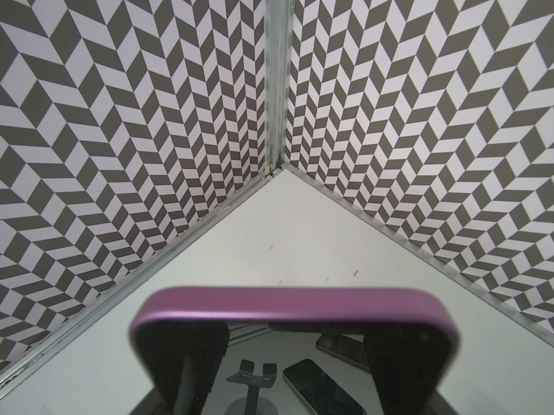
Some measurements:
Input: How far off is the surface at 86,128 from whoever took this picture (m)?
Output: 0.282 m
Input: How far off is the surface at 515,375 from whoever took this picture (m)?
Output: 0.309 m
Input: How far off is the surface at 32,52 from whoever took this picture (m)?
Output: 0.226 m
